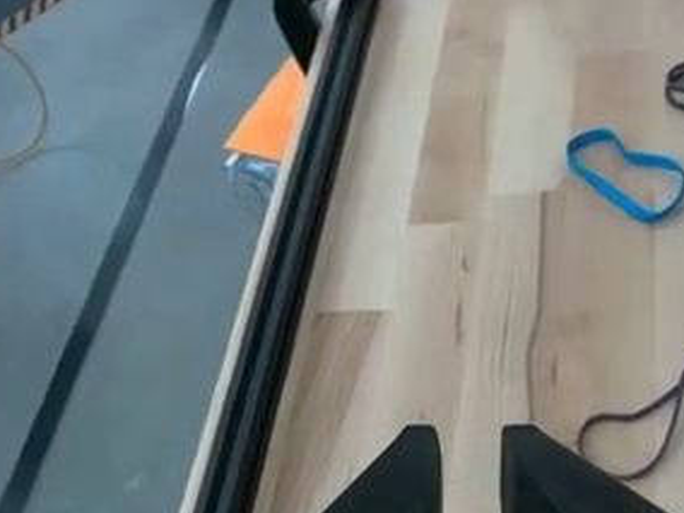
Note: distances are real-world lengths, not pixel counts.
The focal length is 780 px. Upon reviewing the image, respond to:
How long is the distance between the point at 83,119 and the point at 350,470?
2140 mm

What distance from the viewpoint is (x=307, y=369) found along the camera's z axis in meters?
0.403

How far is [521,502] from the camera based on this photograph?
0.088m

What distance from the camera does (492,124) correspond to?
0.451 meters

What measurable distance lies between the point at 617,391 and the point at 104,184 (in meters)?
1.917

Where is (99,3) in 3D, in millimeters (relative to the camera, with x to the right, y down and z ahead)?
(-779, -815, 2664)

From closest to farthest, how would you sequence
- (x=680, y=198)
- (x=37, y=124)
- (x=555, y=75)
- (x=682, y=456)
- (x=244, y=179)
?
(x=682, y=456) < (x=680, y=198) < (x=555, y=75) < (x=244, y=179) < (x=37, y=124)

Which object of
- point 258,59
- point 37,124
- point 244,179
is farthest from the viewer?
point 37,124

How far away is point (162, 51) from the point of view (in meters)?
2.348

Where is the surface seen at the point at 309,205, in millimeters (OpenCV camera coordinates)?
(-18, -28, 450)

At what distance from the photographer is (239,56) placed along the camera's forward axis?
2.186m

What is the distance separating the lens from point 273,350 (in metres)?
0.405

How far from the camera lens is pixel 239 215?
1815 mm

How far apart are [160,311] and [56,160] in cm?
74.7

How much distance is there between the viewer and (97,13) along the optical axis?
2639 millimetres

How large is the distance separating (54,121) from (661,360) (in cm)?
229.2

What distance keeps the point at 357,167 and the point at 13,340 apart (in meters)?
1.622

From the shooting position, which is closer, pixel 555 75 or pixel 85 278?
pixel 555 75

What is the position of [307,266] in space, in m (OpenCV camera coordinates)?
(-0.019, 0.006, 0.441)

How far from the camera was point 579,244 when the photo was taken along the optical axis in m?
0.380

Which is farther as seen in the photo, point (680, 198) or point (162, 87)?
point (162, 87)

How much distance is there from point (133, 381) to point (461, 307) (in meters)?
1.375

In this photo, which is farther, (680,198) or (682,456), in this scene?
(680,198)
